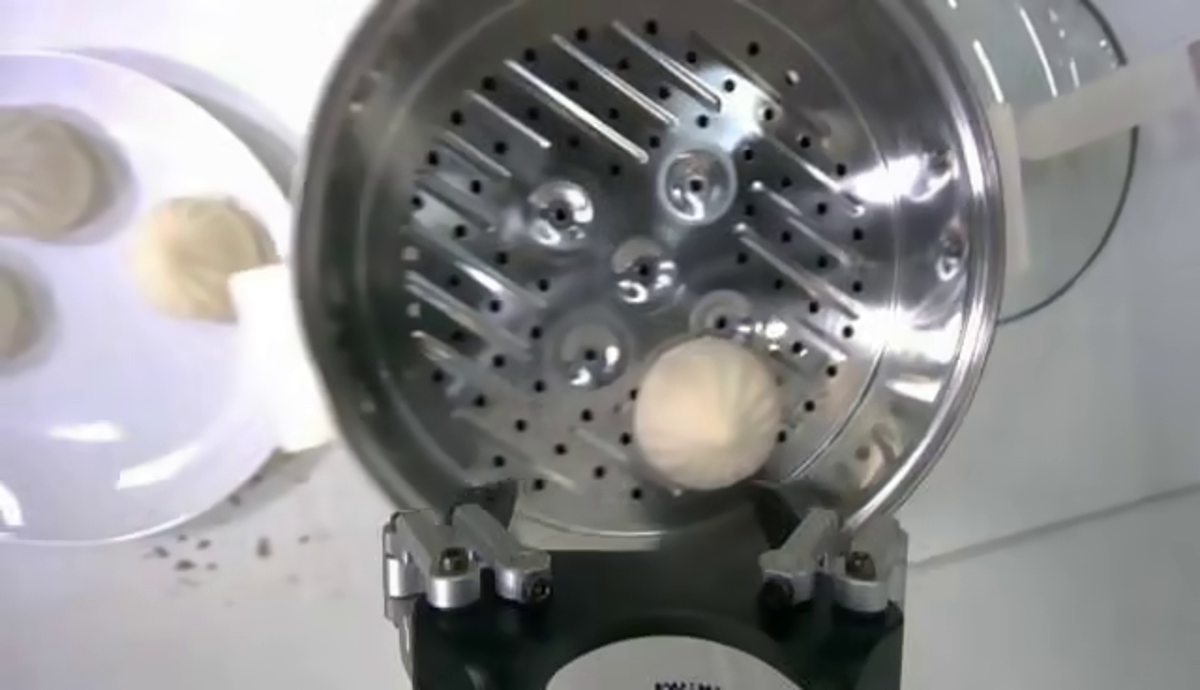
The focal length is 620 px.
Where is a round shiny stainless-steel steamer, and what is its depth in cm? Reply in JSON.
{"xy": [614, 179], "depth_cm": 31.1}
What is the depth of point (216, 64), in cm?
41.2
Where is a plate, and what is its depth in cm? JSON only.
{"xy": [135, 428], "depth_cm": 42.3}
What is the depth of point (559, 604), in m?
0.139
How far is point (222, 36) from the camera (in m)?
0.410
